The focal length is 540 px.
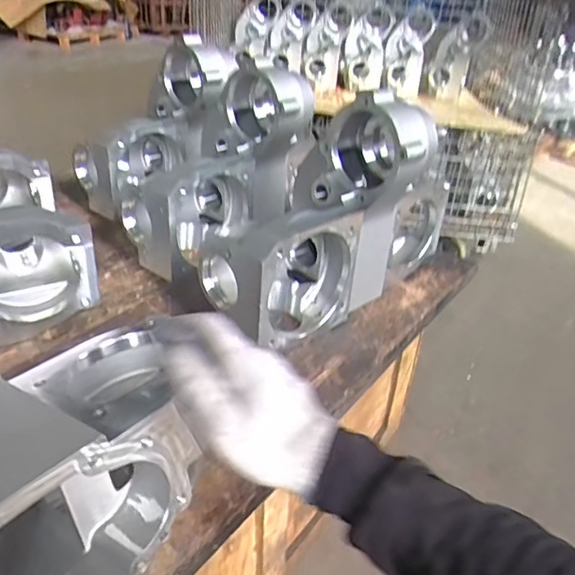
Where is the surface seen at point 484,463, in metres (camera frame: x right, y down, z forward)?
(0.483, 0.431, 1.312)

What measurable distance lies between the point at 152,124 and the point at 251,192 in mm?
281

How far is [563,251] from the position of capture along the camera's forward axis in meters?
2.030

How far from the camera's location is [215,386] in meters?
0.352

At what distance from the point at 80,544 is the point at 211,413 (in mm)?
211

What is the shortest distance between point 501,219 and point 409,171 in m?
1.413

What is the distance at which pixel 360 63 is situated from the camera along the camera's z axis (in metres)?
2.505

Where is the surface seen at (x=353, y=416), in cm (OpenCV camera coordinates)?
(14.2, 27.9, 115.5)

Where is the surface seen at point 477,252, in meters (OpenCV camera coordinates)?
(0.727, -0.133, 2.049)

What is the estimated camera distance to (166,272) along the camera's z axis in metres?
0.886

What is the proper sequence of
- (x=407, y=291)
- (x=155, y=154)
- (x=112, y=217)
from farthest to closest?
(x=155, y=154), (x=112, y=217), (x=407, y=291)

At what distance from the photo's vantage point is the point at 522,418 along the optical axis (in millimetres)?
1494

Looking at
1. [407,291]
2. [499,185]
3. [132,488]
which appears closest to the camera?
[132,488]

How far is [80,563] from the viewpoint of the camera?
44.6cm

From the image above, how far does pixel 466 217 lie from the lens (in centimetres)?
202.5

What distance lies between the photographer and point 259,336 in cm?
71.2

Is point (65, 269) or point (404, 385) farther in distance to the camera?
point (404, 385)

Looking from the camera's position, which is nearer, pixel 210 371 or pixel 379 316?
pixel 210 371

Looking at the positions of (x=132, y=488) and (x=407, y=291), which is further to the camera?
(x=407, y=291)

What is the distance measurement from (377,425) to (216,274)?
1.993 ft

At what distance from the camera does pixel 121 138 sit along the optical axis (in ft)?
3.354

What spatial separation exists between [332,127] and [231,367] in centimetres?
51.3

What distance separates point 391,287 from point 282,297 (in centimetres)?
22.3
